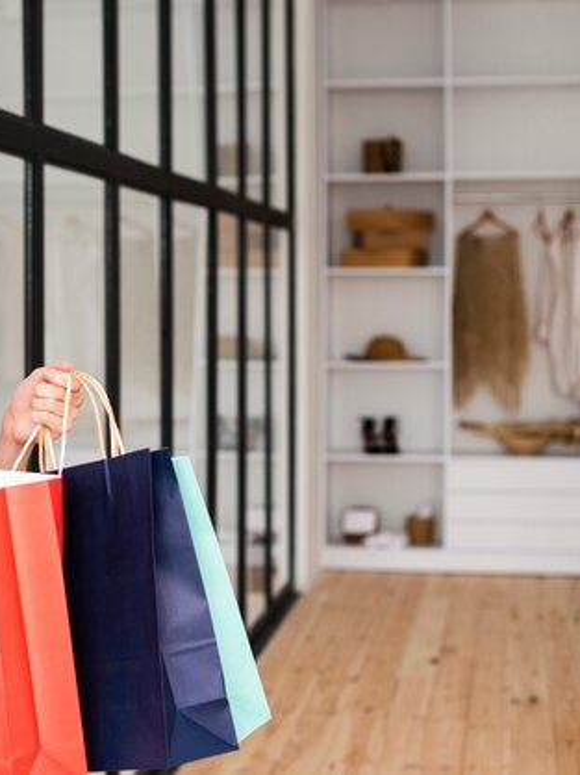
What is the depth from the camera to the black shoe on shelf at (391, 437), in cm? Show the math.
Opposite edges: (388, 415), (390, 454)
Actual size parallel to the image plane ≈ 16.2 cm
Size in pixels = sqrt((390 - 388)^2 + (454 - 415)^2) = 39 px
Focal length ≈ 1520 px
Depth = focal length * actual size / size in pixels = 1520 * 16.2 / 39 = 631.4 cm
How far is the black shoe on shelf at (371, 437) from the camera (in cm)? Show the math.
Opposite edges: (368, 416), (373, 453)
Actual size parallel to the image plane ≈ 15.9 cm
Size in pixels = sqrt((373 - 368)^2 + (453 - 416)^2) = 37 px
Depth = focal length * actual size / size in pixels = 1520 * 15.9 / 37 = 653.2 cm
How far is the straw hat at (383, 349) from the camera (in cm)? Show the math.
Opposite edges: (346, 358), (421, 358)
Actual size parallel to the image plane ≈ 30.8 cm
Size in pixels = 421 - 346 = 75 px
Depth = focal length * actual size / size in pixels = 1520 * 30.8 / 75 = 624.2 cm
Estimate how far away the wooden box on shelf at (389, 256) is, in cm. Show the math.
Opposite edges: (341, 258), (427, 256)
Actual size parallel to the image plane ≈ 35.2 cm
Size in pixels = sqrt((427 - 341)^2 + (258 - 256)^2) = 86 px
Depth = focal length * actual size / size in pixels = 1520 * 35.2 / 86 = 622.1 cm
